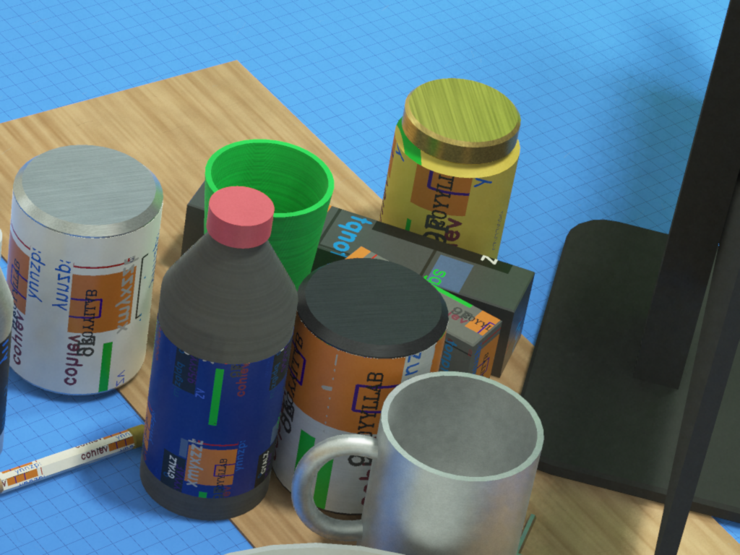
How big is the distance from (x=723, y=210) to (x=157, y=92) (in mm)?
393

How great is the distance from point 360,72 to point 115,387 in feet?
1.141

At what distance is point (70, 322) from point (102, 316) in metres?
0.016

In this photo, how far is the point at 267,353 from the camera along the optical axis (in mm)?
1252

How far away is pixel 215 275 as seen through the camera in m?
1.233

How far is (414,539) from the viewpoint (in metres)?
1.244

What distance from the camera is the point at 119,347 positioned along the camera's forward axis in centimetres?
135.1

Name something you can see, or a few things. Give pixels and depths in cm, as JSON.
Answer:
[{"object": "mug", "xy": [426, 497], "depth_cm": 122.7}]

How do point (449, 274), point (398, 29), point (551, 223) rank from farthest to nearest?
1. point (398, 29)
2. point (551, 223)
3. point (449, 274)

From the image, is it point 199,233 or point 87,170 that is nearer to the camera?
point 87,170

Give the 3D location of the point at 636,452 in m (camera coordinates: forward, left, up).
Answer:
(1.377, -0.137, -0.090)

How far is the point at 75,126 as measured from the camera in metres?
1.549

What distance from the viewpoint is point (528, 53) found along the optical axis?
168.1 centimetres

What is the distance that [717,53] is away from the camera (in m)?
1.305

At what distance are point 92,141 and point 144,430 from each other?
0.282 m

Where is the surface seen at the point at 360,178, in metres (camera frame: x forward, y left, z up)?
(1.552, 0.005, 0.057)

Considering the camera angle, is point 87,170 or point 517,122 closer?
point 87,170

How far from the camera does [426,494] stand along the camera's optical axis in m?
1.226
